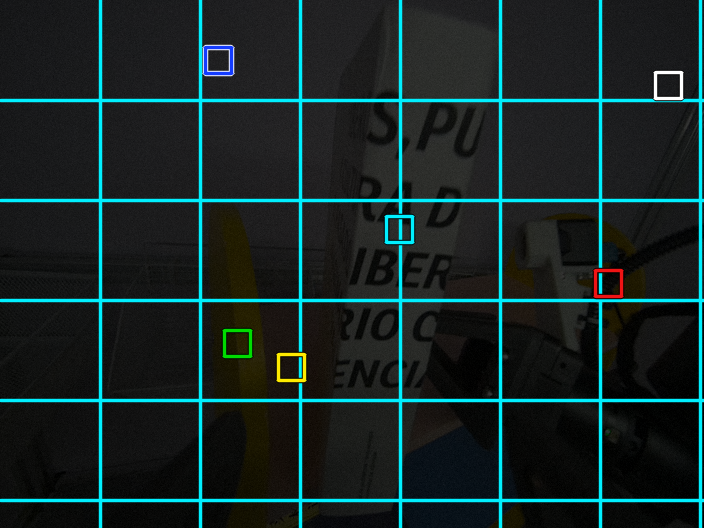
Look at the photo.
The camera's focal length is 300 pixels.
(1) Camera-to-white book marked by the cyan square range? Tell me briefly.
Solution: Roughly 10.7 centimetres from the viewpoint.
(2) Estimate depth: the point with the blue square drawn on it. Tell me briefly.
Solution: About 38.9 centimetres.
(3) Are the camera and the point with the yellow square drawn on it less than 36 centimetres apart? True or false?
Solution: true
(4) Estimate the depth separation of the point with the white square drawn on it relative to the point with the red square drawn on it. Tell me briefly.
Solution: Roughly 35.1 centimetres.
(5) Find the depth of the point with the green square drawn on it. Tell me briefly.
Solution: Around 13.9 centimetres.
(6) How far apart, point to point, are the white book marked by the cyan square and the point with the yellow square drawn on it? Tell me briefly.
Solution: roughly 19.8 centimetres
